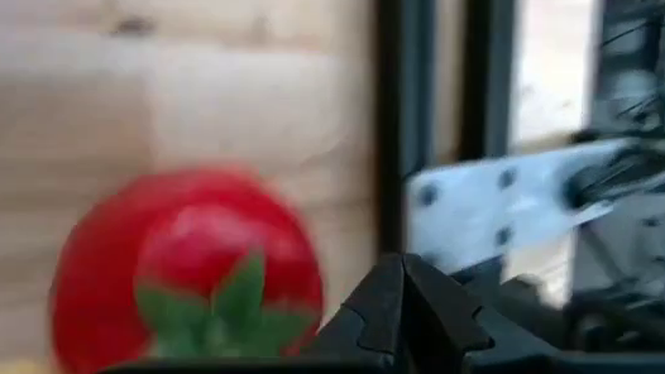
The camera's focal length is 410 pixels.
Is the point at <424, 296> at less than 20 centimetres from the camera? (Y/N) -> Y
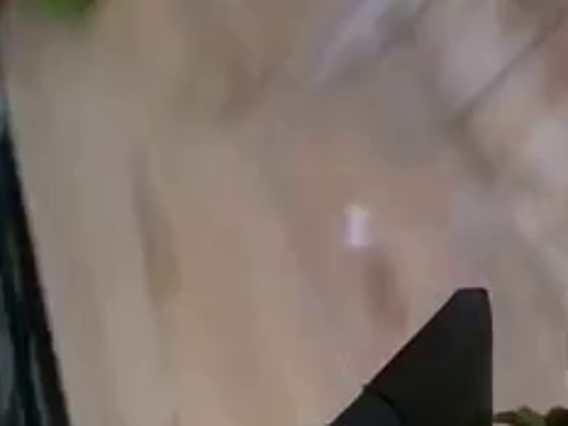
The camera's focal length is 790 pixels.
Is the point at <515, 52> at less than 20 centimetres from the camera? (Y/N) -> N
